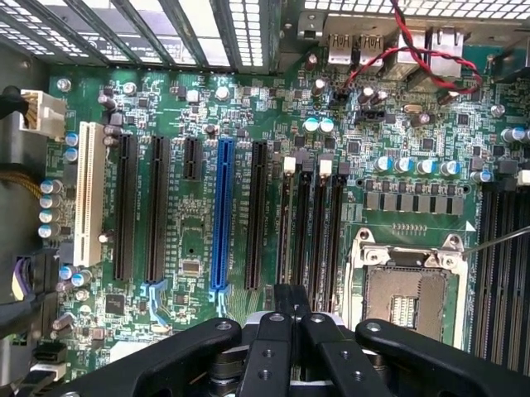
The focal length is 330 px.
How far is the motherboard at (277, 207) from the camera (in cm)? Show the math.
Physical span: about 27.4 cm
Edge pixels: (43, 223), (481, 195)
Apparent span = sqrt((481 - 43)^2 + (223 - 195)^2) = 439 px
Depth = focal length * physical span / apparent span = 330 * 27.4 / 439 = 20.6 cm
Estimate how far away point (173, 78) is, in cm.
20.3
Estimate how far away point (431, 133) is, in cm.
20.1
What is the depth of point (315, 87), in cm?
19.3
